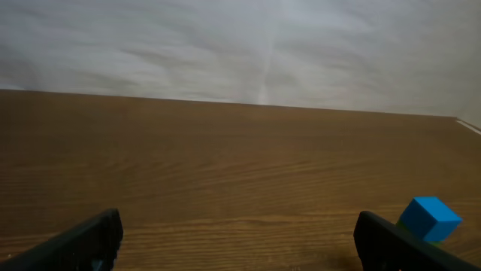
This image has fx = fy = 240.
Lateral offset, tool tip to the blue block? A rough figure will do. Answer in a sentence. The horizontal offset in the image from the tool tip to the blue block is 0.17 m to the right.
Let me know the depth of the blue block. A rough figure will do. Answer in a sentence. Relative to the camera, the blue block sits at a depth of 0.22 m.
